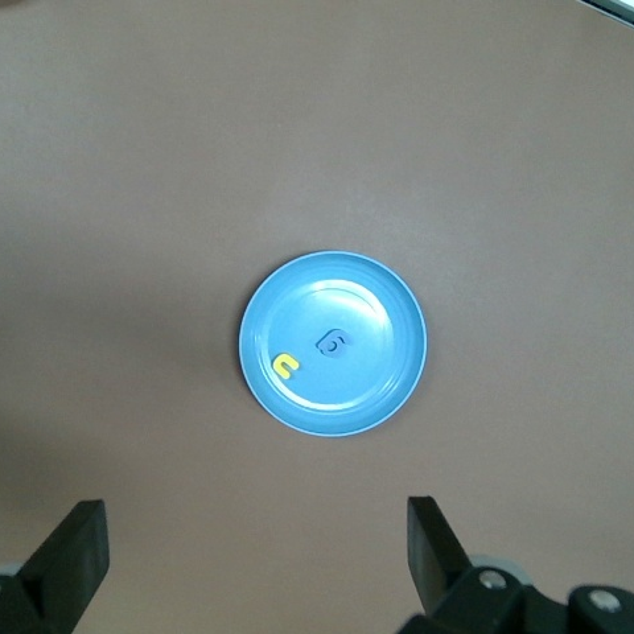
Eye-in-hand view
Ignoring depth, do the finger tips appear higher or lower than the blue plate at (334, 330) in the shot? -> The finger tips are lower in the shot.
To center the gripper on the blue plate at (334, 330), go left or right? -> Right, no doubt.
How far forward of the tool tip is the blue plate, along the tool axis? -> 388 mm.
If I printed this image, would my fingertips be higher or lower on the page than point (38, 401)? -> In the image, the fingertips appear lower than point (38, 401).
